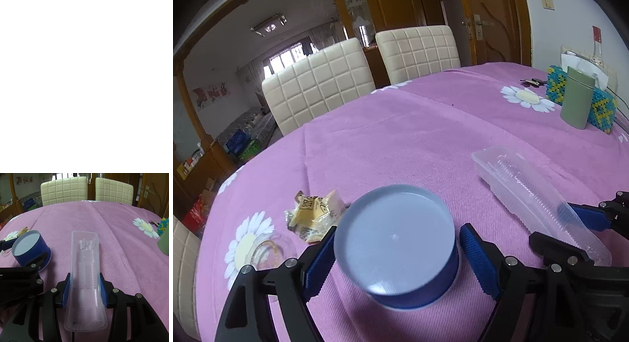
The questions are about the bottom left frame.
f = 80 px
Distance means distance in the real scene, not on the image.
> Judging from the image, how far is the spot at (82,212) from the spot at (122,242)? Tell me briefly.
Roughly 205 millimeters.
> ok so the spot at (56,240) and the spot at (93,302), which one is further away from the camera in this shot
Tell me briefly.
The spot at (56,240).
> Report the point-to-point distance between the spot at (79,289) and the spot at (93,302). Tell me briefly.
Roughly 29 millimeters.
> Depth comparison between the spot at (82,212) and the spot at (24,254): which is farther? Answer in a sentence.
The spot at (82,212) is the more distant one.
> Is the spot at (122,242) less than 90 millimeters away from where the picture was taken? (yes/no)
No.
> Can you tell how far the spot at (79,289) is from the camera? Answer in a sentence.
I'd say 115 millimeters.
